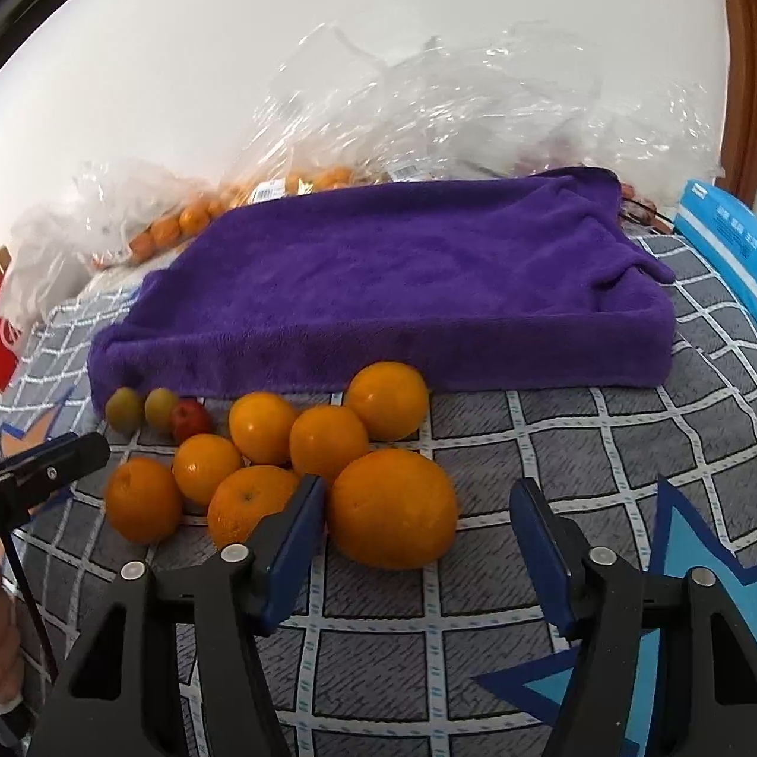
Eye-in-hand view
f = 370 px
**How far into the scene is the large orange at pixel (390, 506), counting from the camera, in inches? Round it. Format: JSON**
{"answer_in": 4}

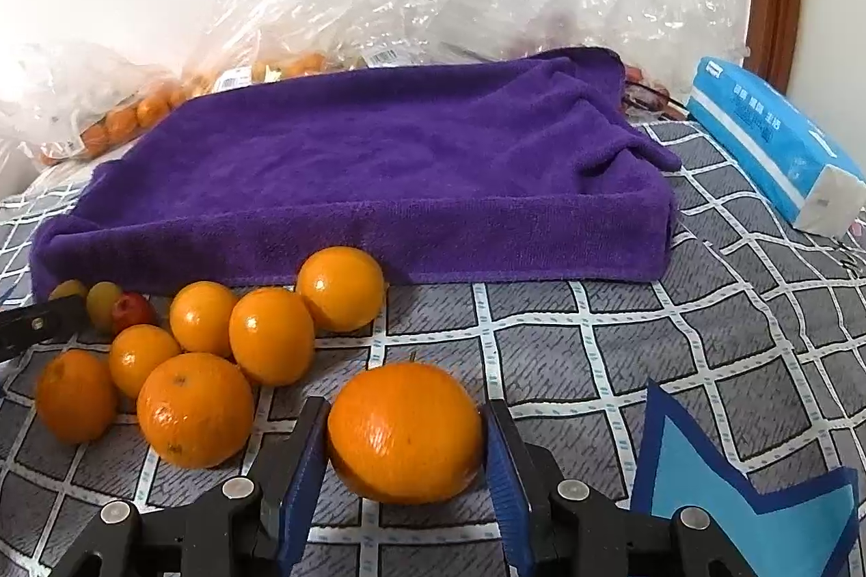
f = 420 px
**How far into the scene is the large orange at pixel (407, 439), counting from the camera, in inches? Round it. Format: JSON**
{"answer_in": 4}

